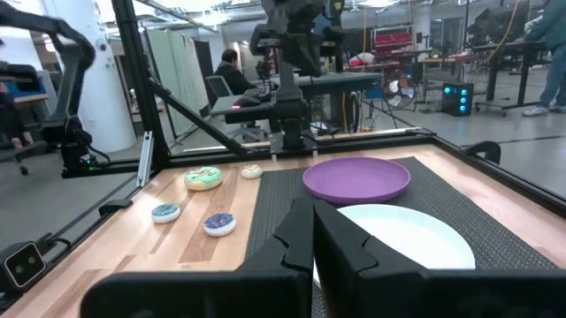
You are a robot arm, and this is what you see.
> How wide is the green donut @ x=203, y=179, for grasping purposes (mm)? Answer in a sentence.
The green donut @ x=203, y=179 measures 78 millimetres across.
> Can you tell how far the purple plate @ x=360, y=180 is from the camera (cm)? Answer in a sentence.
The distance between the lens and the purple plate @ x=360, y=180 is 55.9 centimetres.
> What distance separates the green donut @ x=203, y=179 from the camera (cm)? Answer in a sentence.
The z-distance from the camera to the green donut @ x=203, y=179 is 60.8 centimetres.
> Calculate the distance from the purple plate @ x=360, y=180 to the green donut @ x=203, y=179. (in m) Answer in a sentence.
The 3D distance between the purple plate @ x=360, y=180 and the green donut @ x=203, y=179 comes to 0.323 metres.
